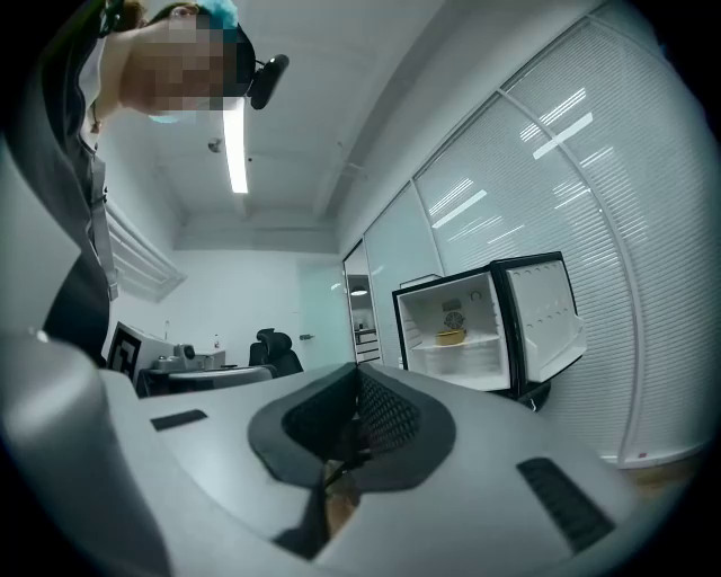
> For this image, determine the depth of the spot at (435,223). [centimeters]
130.1 cm.
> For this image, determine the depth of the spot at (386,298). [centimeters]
193.9 cm.
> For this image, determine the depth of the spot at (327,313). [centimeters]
280.1 cm.
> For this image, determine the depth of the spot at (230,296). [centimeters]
221.2 cm.
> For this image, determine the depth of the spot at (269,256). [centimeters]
268.7 cm.
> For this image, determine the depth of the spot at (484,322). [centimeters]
66.5 cm.
